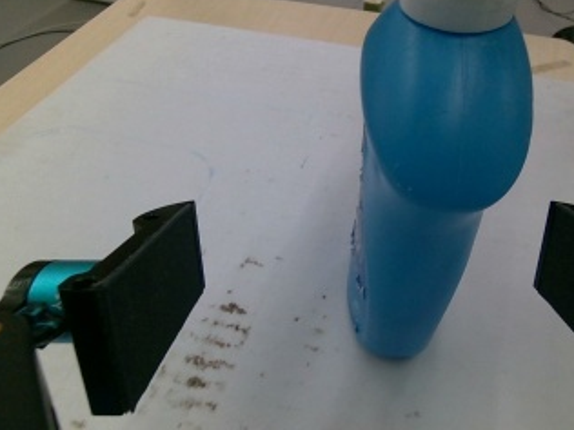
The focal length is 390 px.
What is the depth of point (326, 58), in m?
0.407
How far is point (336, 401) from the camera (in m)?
0.206
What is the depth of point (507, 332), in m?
0.230
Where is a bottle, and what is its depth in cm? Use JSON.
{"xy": [445, 62], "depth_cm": 10.6}
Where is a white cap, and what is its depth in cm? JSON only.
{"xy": [455, 13], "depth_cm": 10.3}
